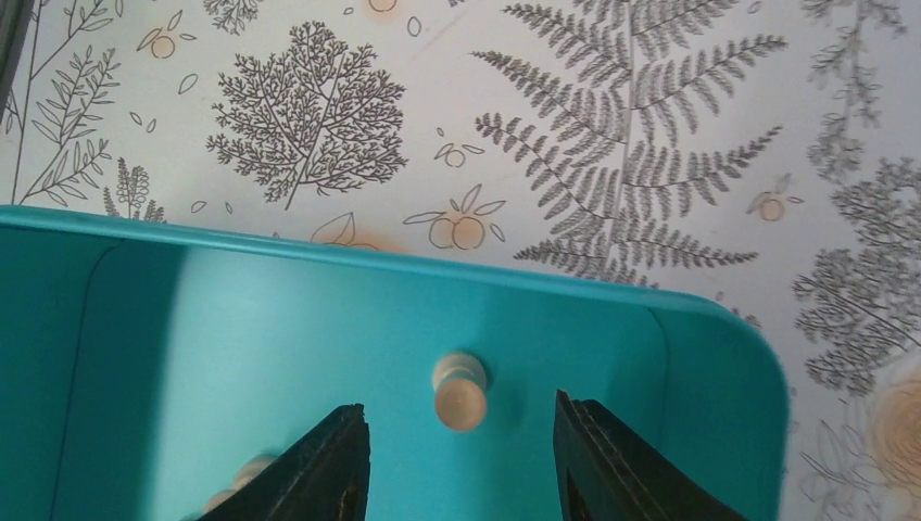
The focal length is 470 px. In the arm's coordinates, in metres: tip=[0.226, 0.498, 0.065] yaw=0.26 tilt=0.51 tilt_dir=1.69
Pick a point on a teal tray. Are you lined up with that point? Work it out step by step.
Teal tray: pixel (193, 337)
Going straight down, the gripper lands at: (466, 406)
Offset right in the image ≈ -0.083 m
Offset up in the image ≈ 0.015 m
Image right, in the arm's axes = (cos(yaw), sin(yaw)) = (cos(0.26), sin(0.26)) = (0.966, 0.257)
Image up, in the arm's axes = (-sin(yaw), cos(yaw)) = (-0.257, 0.966)
Move = offset right * image right + offset up * image up = -0.083 * (0.966, 0.257) + 0.015 * (-0.257, 0.966) = (-0.084, -0.007) m
Target = tip + move = (0.226, 0.498) + (-0.084, -0.007) = (0.142, 0.491) m
Length of the move = sqrt((-0.084)^2 + (-0.007)^2) = 0.084 m
Lined up (within 0.02 m)? 0.084 >= 0.02, so no
